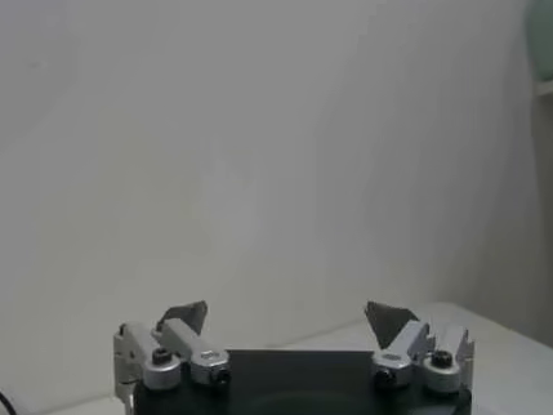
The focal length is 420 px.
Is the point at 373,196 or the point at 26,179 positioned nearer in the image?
the point at 26,179

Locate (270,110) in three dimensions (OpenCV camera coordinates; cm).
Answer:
(-1.0, -14.4, 62.6)

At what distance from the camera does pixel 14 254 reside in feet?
1.851

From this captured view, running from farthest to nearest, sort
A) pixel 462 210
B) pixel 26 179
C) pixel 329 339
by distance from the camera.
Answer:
1. pixel 462 210
2. pixel 329 339
3. pixel 26 179

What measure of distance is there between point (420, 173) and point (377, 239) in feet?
0.420

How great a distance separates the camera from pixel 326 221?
653 millimetres

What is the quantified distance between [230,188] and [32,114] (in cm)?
28.5

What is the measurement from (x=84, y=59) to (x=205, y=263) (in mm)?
328

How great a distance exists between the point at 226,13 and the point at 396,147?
1.072 feet

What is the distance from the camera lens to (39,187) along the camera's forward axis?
0.566 metres

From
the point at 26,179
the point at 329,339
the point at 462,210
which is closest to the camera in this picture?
the point at 26,179

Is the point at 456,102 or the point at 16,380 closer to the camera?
the point at 16,380

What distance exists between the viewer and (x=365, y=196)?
26.18 inches

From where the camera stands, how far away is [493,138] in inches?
27.76

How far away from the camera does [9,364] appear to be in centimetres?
56.8

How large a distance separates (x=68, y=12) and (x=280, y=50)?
11.63 inches

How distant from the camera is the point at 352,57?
648 mm

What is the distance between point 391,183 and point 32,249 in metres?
0.534

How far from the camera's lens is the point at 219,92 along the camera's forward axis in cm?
60.9

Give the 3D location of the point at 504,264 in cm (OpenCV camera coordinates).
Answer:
(38.9, 9.8, 72.5)

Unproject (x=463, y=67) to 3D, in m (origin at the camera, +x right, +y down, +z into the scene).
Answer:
(0.302, -0.226, 0.687)

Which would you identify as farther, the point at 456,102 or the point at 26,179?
the point at 456,102

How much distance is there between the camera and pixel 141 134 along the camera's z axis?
0.587 meters
